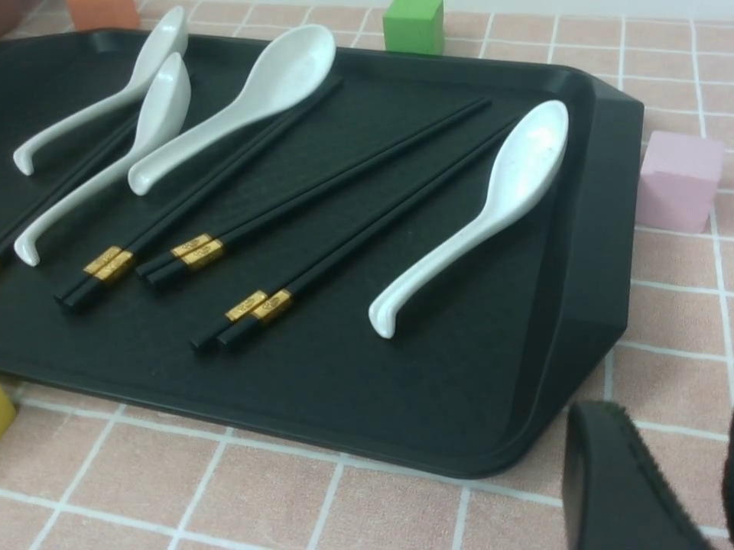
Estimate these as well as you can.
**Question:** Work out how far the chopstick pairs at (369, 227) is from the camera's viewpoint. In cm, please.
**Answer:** Somewhere near 35.3 centimeters.

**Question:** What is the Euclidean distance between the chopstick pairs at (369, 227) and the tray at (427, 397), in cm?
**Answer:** About 10.8 centimeters apart.

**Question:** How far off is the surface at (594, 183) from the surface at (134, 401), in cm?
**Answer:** They're about 21.9 centimeters apart.

